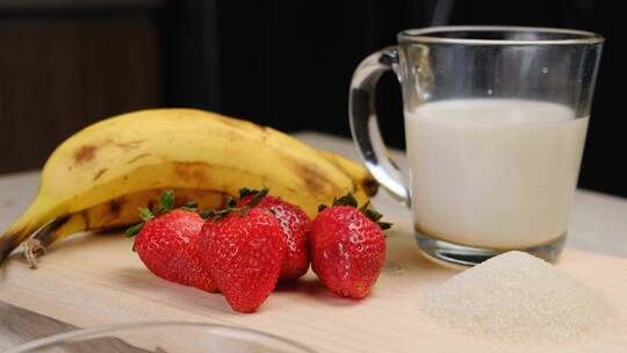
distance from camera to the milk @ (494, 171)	0.528 m
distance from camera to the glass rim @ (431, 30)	0.563 m
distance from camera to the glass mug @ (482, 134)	0.523 m
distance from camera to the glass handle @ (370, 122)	0.599 m
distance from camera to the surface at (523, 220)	0.536 m
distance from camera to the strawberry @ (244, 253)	0.475 m
